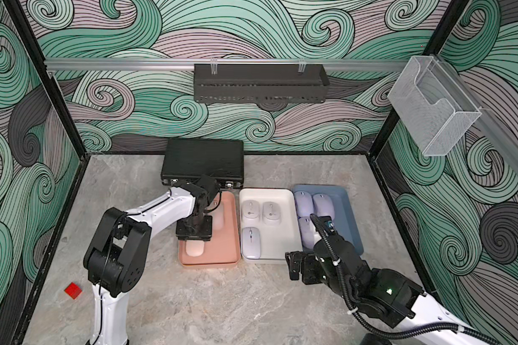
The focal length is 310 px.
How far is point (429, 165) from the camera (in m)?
0.968
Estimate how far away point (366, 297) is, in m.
0.517
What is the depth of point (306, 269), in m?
0.661
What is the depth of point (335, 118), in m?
1.169
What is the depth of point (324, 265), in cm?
56.5
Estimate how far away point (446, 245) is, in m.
0.899
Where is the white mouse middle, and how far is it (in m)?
(251, 208), 1.037 m
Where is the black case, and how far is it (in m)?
(227, 158), 1.130 m
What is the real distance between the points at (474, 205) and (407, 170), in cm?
28.7
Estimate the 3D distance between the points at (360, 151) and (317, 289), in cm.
66.4
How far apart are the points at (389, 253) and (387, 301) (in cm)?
54.2
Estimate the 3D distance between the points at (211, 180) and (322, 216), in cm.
29.2
